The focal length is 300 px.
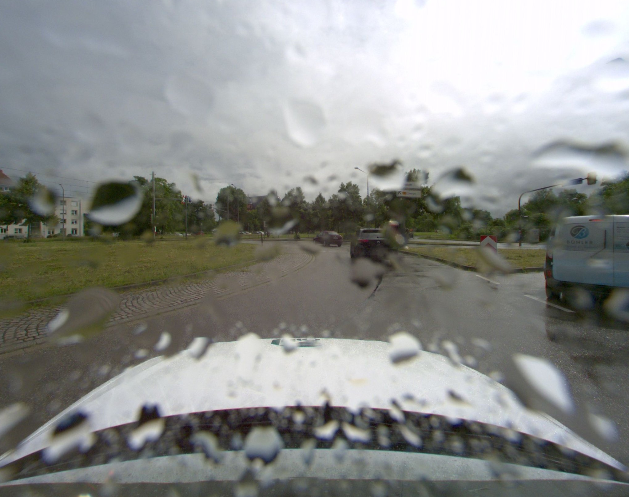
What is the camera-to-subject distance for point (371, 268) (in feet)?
40.3

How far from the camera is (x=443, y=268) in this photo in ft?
38.5

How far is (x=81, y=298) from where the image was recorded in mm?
5677

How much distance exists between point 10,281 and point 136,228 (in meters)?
75.2

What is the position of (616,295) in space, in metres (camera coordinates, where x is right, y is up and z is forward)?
(5.47, -0.82, 5.99)

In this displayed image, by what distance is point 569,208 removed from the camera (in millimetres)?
36975

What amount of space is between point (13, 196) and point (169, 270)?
59.4 m

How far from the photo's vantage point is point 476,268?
11369 millimetres

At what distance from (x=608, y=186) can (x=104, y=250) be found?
50219 millimetres

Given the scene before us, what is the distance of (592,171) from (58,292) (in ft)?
110

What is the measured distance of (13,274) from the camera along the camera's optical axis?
7.24m

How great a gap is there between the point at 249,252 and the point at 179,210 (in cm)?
7063

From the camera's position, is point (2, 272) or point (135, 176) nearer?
point (2, 272)

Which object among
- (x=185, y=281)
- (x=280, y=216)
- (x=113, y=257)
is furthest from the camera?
(x=280, y=216)

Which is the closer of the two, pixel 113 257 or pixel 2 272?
pixel 2 272

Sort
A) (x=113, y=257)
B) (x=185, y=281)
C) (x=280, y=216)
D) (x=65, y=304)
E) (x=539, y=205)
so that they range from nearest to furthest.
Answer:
(x=65, y=304)
(x=185, y=281)
(x=539, y=205)
(x=113, y=257)
(x=280, y=216)

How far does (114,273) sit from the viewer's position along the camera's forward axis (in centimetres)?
790

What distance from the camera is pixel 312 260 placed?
45.6ft

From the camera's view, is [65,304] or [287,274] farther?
[287,274]

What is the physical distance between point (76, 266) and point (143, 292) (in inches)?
186

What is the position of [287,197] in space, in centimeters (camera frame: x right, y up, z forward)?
(-508, 912, 5286)

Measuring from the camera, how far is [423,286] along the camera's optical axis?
7987 mm

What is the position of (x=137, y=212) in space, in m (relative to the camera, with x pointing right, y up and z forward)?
(-34.56, 6.80, 55.06)
